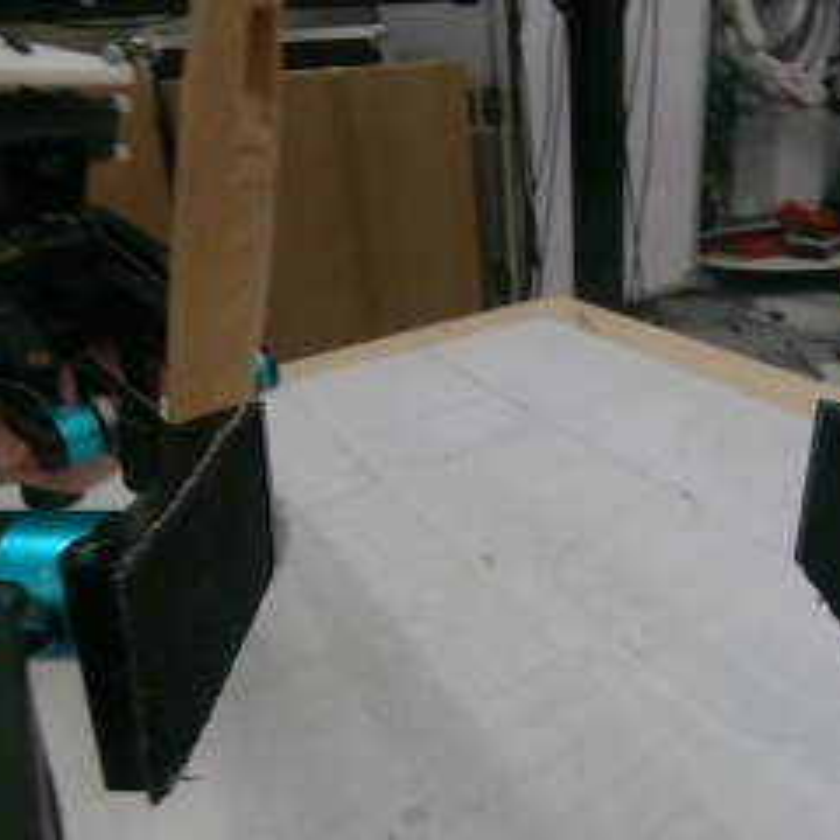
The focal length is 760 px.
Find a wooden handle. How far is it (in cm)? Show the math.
Pixel: (232, 61)
Edges: (176, 208), (270, 214)
Size in the image = √((270 − 176)² + (214 − 208)²) = 94 px
Actual size ≈ 1.9 cm
Distance from the camera = focal length × actual size ÷ size in the image = 760 × 1.9 ÷ 94 = 15.4 cm
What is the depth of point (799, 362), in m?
2.22
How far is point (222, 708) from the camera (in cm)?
30.4
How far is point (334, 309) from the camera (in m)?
1.97
